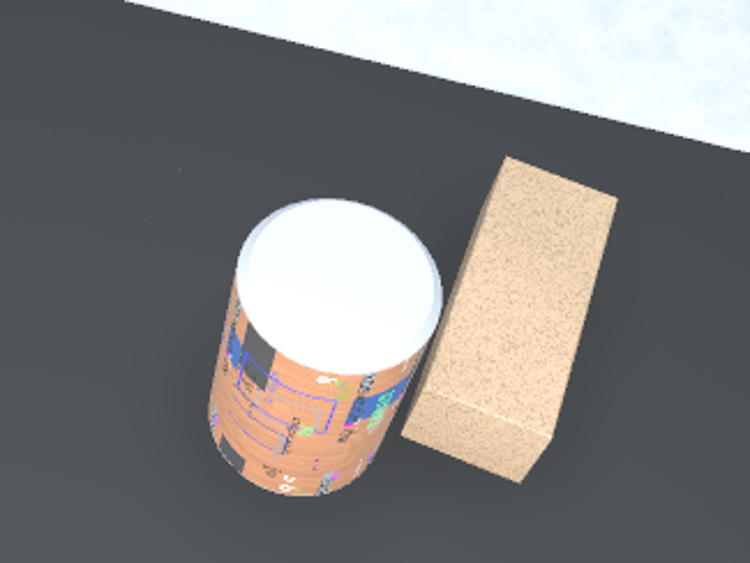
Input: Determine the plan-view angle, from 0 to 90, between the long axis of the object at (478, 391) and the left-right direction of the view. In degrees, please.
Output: 72 deg
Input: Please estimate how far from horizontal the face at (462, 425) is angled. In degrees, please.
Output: 90 deg
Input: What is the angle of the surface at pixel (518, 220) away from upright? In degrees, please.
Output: 90 deg
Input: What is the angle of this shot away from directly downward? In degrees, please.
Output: 36 deg
